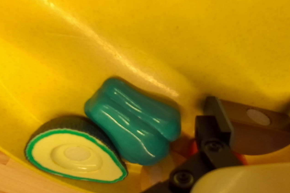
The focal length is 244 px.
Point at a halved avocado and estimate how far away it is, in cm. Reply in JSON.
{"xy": [77, 155], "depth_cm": 15.0}
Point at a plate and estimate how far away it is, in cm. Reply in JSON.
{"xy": [216, 34], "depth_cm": 12.9}
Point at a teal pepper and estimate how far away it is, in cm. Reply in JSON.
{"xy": [133, 121], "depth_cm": 13.9}
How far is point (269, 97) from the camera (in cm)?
15.3
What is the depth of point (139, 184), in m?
0.176
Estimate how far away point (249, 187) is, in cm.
7.1
